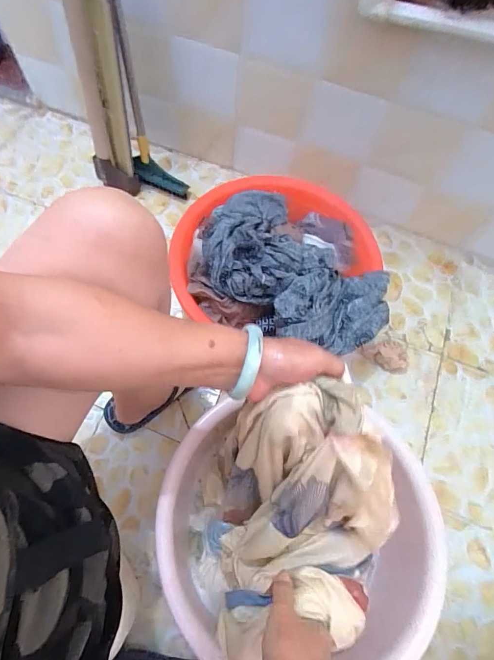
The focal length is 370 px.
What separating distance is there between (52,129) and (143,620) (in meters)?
1.058

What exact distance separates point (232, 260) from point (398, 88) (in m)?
0.417

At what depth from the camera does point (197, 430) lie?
22.41 inches

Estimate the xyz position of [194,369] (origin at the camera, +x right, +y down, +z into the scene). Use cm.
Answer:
(-4.9, 3.6, 33.3)

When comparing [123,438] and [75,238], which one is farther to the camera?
[123,438]

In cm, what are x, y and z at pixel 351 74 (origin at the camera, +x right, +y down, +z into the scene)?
(17.9, -44.6, 64.9)

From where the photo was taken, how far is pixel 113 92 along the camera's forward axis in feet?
2.156

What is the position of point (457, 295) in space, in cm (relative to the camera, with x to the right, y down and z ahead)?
(46.2, -7.8, 85.1)

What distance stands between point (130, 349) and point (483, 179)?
788 millimetres

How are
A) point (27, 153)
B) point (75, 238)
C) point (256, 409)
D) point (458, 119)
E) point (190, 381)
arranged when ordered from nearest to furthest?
point (75, 238), point (190, 381), point (256, 409), point (458, 119), point (27, 153)

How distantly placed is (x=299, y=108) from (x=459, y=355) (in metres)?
0.602

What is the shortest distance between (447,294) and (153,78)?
77.5 centimetres

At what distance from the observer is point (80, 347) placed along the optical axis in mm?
274

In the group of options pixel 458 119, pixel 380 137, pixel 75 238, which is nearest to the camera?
pixel 75 238

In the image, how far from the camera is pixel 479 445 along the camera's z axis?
728mm

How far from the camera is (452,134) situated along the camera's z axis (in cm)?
69.9

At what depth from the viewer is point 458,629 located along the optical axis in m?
0.610

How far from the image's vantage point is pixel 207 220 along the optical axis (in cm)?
74.3

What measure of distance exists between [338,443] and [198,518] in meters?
0.350

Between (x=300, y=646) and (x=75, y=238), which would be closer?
(x=75, y=238)

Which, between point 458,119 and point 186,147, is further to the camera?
point 186,147

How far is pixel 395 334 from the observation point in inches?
31.58

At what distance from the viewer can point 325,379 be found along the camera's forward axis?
1.202 ft
